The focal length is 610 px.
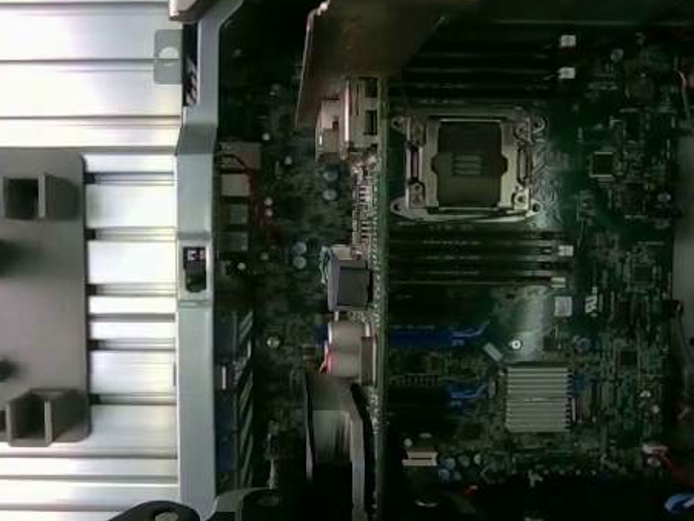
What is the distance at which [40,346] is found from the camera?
1.360ft

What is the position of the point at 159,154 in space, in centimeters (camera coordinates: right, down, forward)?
(-13.2, -7.5, 42.0)

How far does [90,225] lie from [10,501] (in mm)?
214

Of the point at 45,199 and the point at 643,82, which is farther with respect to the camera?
the point at 643,82

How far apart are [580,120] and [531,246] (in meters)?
0.09

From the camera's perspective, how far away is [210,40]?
0.896 feet

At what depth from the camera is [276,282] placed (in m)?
0.41

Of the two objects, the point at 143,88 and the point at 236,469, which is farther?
the point at 143,88

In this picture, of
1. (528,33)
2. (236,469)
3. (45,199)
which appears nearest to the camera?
(236,469)

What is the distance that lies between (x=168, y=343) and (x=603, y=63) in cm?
35.5

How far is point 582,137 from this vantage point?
0.42 meters

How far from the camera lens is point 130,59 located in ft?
1.37

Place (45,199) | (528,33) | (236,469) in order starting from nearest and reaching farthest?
1. (236,469)
2. (45,199)
3. (528,33)

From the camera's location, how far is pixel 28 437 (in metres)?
0.38

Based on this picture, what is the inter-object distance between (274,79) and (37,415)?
0.28m

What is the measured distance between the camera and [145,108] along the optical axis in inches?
16.50

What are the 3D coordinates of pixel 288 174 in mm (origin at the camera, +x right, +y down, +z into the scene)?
(-40, -58, 409)

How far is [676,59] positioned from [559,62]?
0.274 ft

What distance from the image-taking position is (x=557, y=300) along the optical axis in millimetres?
422

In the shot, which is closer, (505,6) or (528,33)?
(505,6)

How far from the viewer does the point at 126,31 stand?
417 millimetres

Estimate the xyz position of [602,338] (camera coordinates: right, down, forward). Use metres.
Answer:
(0.174, 0.054, 0.425)

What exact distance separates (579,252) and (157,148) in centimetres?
29.9
